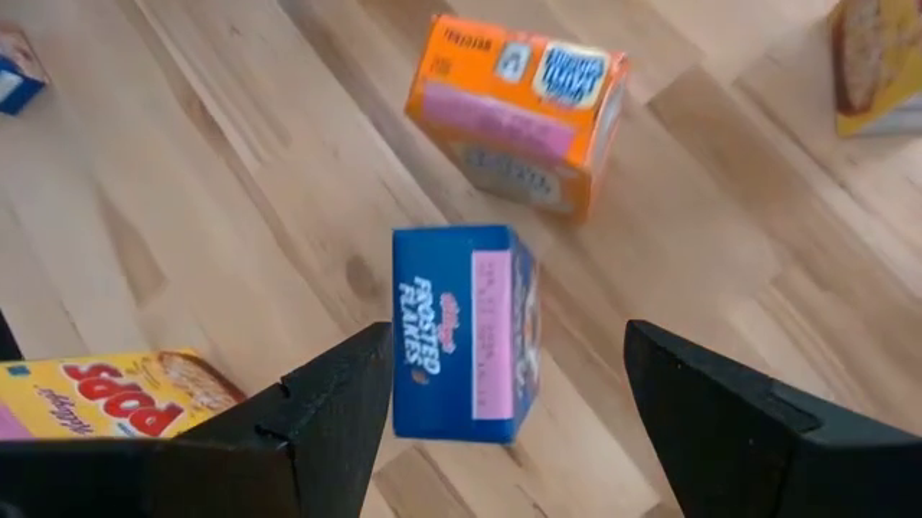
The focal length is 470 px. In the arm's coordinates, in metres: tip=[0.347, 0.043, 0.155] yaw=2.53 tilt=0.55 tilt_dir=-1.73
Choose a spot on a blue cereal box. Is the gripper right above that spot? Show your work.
Blue cereal box: at (463, 330)
Spot straight below the gripper: (564, 328)
Error right in the image ≈ -0.024 m
Error up in the image ≈ 0.001 m
Image right, in the arm's axes = (cos(yaw), sin(yaw)) = (cos(2.53), sin(2.53)) = (-0.819, 0.574)
Image up, in the arm's axes = (-sin(yaw), cos(yaw)) = (-0.574, -0.819)
Move = error right * image right + error up * image up = -0.024 * (-0.819, 0.574) + 0.001 * (-0.574, -0.819) = (0.019, -0.015) m
Target = tip + move = (0.347, 0.043) + (0.019, -0.015) = (0.366, 0.028) m
Length of the move = sqrt(0.019^2 + (-0.015)^2) = 0.024 m
Lined up (within 0.02 m)? 0.024 >= 0.02, so no
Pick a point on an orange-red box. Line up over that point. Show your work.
Orange-red box: at (516, 117)
Spot straight below the gripper: (564, 328)
Error right in the image ≈ -0.005 m
Error up in the image ≈ 0.072 m
Image right, in the arm's axes = (cos(yaw), sin(yaw)) = (cos(2.53), sin(2.53)) = (-0.819, 0.574)
Image up, in the arm's axes = (-sin(yaw), cos(yaw)) = (-0.574, -0.819)
Move = error right * image right + error up * image up = -0.005 * (-0.819, 0.574) + 0.072 * (-0.574, -0.819) = (-0.037, -0.062) m
Target = tip + move = (0.347, 0.043) + (-0.037, -0.062) = (0.310, -0.019) m
Length of the move = sqrt((-0.037)^2 + (-0.062)^2) = 0.072 m
Lined up before moving (within 0.02 m)? 0.072 >= 0.02, so no
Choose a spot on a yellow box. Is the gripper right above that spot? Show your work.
Yellow box: at (101, 396)
Spot straight below the gripper: (564, 328)
Error right in the image ≈ -0.221 m
Error up in the image ≈ -0.034 m
Image right, in the arm's axes = (cos(yaw), sin(yaw)) = (cos(2.53), sin(2.53)) = (-0.819, 0.574)
Image up, in the arm's axes = (-sin(yaw), cos(yaw)) = (-0.574, -0.819)
Move = error right * image right + error up * image up = -0.221 * (-0.819, 0.574) + (-0.034) * (-0.574, -0.819) = (0.201, -0.099) m
Target = tip + move = (0.347, 0.043) + (0.201, -0.099) = (0.548, -0.056) m
Length of the move = sqrt(0.201^2 + (-0.099)^2) = 0.224 m
Lined up (within 0.02 m)? 0.224 >= 0.02, so no
